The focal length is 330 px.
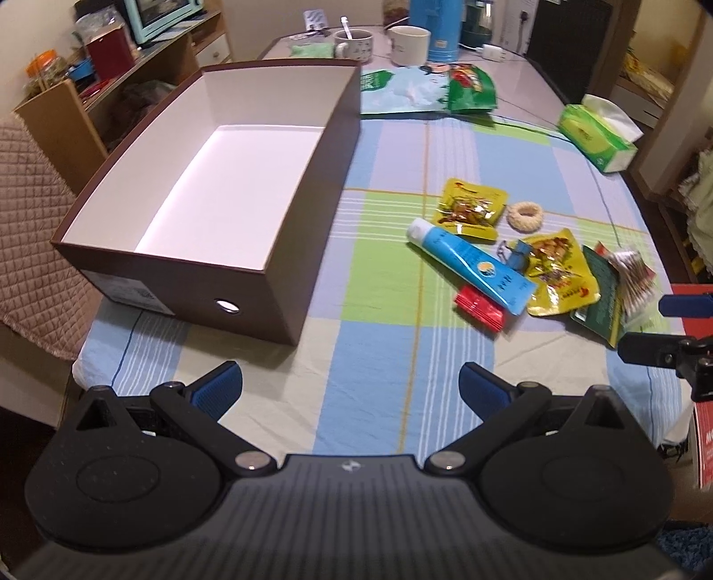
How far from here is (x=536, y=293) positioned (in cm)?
30.6

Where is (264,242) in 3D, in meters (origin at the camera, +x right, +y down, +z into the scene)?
(-0.094, -0.046, 0.353)

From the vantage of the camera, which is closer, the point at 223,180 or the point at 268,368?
the point at 268,368

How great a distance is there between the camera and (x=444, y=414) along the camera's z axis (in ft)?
0.845

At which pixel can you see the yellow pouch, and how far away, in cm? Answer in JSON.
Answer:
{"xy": [559, 277], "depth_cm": 29.6}

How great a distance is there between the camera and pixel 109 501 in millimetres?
39

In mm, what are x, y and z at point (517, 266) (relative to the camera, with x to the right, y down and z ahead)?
(169, -18, 307)

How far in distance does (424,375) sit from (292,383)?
114mm

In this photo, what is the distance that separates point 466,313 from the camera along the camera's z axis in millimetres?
306

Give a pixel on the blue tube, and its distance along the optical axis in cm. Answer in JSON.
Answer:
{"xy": [468, 263], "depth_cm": 29.9}

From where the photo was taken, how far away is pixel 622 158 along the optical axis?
15.80 inches

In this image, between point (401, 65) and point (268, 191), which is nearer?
point (268, 191)

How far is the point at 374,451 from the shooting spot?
0.801 ft

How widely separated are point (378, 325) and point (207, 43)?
1367 mm

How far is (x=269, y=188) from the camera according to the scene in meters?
0.396

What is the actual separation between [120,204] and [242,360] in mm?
235

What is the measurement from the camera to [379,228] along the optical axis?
0.359 metres

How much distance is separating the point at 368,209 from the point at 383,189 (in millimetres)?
38

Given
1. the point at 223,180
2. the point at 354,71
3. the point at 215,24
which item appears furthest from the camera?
the point at 215,24
